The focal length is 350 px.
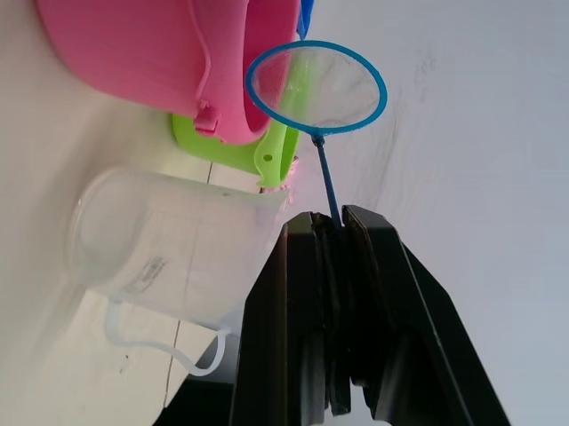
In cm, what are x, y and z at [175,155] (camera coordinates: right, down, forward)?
(-10.1, -5.1, 32.0)

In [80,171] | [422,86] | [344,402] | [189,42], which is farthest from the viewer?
[422,86]

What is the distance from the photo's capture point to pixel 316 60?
191 millimetres

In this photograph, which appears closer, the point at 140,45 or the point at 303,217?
the point at 303,217

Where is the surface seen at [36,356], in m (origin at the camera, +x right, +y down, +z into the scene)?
(-0.152, 0.089, 0.210)

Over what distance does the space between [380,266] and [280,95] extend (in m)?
0.131

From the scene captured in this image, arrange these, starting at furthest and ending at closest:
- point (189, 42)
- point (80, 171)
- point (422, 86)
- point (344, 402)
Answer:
point (422, 86)
point (80, 171)
point (189, 42)
point (344, 402)

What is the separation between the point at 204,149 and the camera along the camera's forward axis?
27.9 cm

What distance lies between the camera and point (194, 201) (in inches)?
8.84

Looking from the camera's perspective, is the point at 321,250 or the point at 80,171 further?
the point at 80,171

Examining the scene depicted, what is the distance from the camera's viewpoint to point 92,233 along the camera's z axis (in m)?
0.218

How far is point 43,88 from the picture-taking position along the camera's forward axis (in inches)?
6.44

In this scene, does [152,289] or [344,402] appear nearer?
[344,402]

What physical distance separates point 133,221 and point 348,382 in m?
0.191

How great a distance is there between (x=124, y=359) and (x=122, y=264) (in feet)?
0.522

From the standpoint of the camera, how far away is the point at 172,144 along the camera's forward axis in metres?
0.309

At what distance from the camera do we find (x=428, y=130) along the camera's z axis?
2.384 ft

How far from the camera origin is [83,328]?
0.813ft

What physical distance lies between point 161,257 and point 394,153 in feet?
2.049

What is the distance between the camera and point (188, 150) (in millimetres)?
292

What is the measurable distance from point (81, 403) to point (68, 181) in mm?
188

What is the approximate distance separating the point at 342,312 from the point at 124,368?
0.342 meters

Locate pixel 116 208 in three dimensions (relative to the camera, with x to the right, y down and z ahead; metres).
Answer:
(-0.108, -0.002, 0.222)
